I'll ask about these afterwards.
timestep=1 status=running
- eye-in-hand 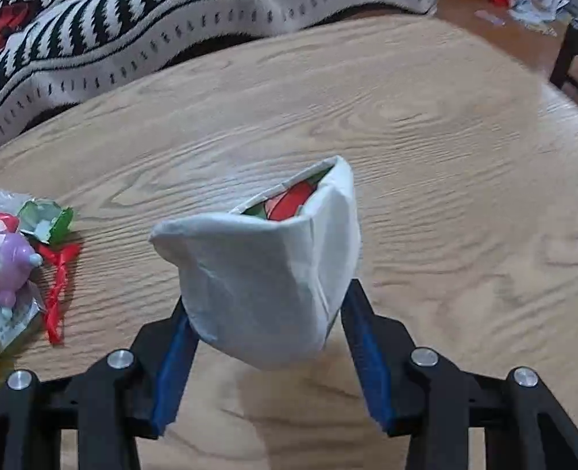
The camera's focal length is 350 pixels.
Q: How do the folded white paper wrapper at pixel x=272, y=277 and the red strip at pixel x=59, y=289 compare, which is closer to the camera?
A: the folded white paper wrapper
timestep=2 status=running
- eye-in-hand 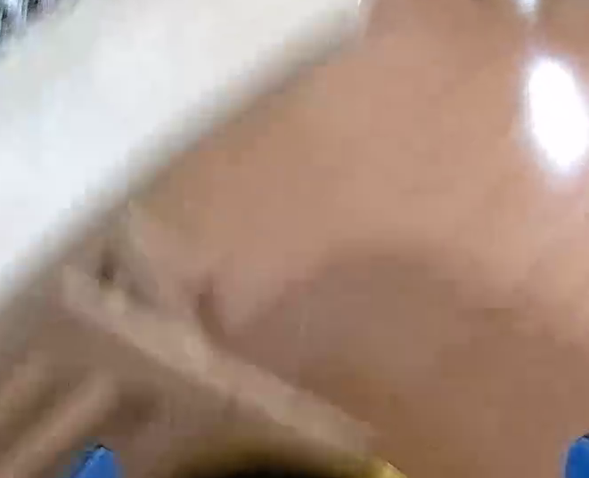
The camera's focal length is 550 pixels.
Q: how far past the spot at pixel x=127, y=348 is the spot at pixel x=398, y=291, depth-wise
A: 38.5 centimetres
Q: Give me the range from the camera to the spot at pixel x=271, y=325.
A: 77.1 centimetres
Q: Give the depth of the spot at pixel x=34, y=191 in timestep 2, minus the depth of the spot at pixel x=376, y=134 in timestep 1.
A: -3.8 centimetres
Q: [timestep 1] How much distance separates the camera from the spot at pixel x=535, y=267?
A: 18.9 centimetres
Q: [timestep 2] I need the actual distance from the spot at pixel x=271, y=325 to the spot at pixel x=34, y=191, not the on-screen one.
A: 56.2 centimetres
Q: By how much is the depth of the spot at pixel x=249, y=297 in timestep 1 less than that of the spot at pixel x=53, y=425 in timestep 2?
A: 37.4 centimetres
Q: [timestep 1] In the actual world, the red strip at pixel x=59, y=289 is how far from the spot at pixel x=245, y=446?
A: 17.3 centimetres
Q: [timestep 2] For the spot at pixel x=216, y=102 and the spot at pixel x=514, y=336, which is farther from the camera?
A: the spot at pixel x=514, y=336
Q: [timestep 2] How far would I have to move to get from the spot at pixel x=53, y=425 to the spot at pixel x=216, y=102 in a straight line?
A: 39.0 centimetres
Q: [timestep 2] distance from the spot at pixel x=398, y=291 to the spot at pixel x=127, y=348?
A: 45.9 centimetres
